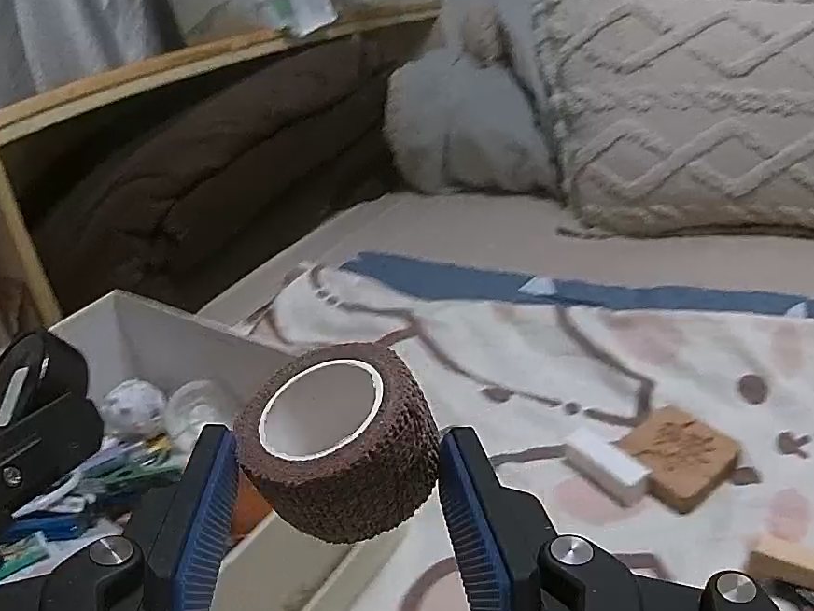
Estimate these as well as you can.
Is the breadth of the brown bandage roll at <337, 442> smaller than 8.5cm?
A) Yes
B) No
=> A
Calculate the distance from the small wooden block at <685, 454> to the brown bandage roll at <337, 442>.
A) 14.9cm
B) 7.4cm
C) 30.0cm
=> C
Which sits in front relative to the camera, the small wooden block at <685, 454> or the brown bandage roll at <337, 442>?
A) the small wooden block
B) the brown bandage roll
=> B
